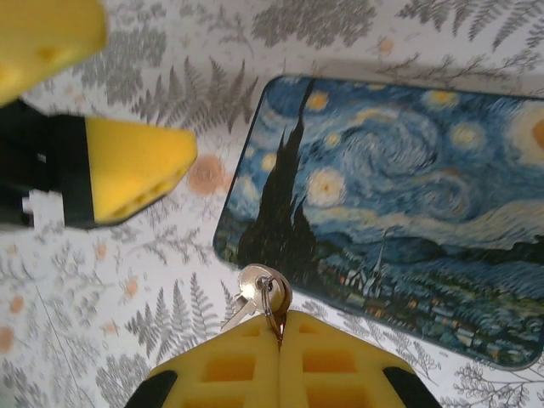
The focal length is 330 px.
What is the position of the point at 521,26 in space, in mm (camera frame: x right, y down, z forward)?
(180, -129, 240)

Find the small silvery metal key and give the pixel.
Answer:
[253,296]

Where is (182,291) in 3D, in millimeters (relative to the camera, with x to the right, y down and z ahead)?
(-82, 79, 296)

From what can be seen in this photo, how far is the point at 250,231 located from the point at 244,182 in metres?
0.03

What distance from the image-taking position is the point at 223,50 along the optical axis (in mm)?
340

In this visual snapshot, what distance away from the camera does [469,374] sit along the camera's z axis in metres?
0.21

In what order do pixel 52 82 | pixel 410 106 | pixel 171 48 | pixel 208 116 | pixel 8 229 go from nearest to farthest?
pixel 8 229, pixel 410 106, pixel 208 116, pixel 171 48, pixel 52 82

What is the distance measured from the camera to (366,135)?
187 mm

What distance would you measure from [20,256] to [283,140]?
1.212 feet

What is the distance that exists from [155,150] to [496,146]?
16.9 cm

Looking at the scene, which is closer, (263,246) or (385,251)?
(385,251)

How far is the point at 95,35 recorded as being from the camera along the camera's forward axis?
0.08 meters

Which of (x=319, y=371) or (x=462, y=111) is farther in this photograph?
(x=462, y=111)

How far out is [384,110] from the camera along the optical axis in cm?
18.6

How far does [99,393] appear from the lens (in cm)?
30.6

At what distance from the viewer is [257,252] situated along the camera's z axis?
7.73 inches

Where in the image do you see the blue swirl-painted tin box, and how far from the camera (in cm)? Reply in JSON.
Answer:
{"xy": [399, 212], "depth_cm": 17.2}

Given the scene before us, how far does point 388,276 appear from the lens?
6.59 inches

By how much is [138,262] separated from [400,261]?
25.1cm
